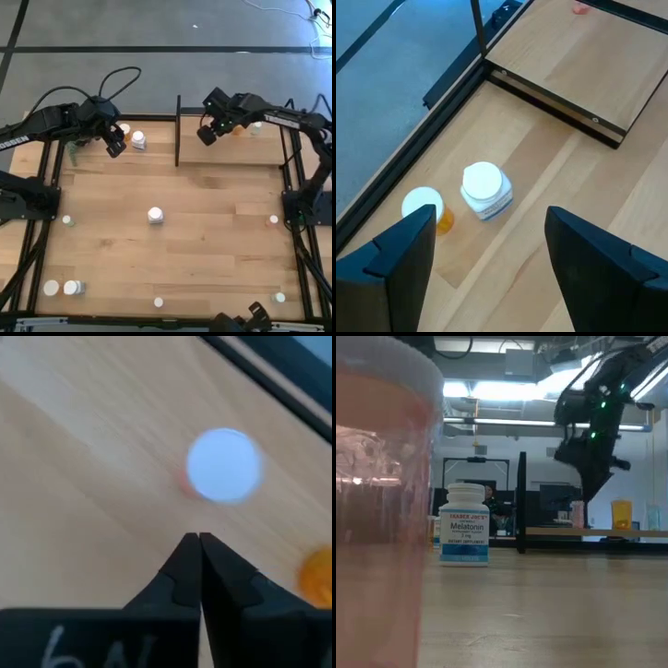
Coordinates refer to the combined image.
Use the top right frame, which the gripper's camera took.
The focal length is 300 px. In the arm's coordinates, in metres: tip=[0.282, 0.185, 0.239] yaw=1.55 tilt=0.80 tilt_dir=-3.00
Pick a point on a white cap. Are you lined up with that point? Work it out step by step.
White cap: at (484, 192)
Going straight down, the gripper lands at: (513, 278)
Gap right in the picture ≈ -0.020 m
Gap up in the picture ≈ 0.073 m
Picture right, in the arm's axes = (cos(yaw), sin(yaw)) = (cos(1.55), sin(1.55)) = (0.021, 1.000)
Picture up, in the arm's axes = (-sin(yaw), cos(yaw)) = (-1.000, 0.021)
Move = gap right * picture right + gap up * picture up = -0.020 * (0.021, 1.000) + 0.073 * (-1.000, 0.021) = (-0.073, -0.018) m
Goal = tip + move = (0.282, 0.185) + (-0.073, -0.018) = (0.209, 0.167) m
Distance to move = sqrt((-0.073)^2 + (-0.018)^2) = 0.075 m
Lined up (within 0.02 m)? 0.075 >= 0.02, so no
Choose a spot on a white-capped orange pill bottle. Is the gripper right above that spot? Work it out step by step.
White-capped orange pill bottle: at (416, 197)
Going straight down, the gripper lands at: (513, 278)
Gap right in the picture ≈ -0.094 m
Gap up in the picture ≈ 0.077 m
Picture right, in the arm's axes = (cos(yaw), sin(yaw)) = (cos(1.55), sin(1.55)) = (0.021, 1.000)
Picture up, in the arm's axes = (-sin(yaw), cos(yaw)) = (-1.000, 0.021)
Move = gap right * picture right + gap up * picture up = -0.094 * (0.021, 1.000) + 0.077 * (-1.000, 0.021) = (-0.079, -0.092) m
Goal = tip + move = (0.282, 0.185) + (-0.079, -0.092) = (0.203, 0.093) m
Distance to move = sqrt((-0.079)^2 + (-0.092)^2) = 0.121 m
Lined up (within 0.02 m)? 0.121 >= 0.02, so no
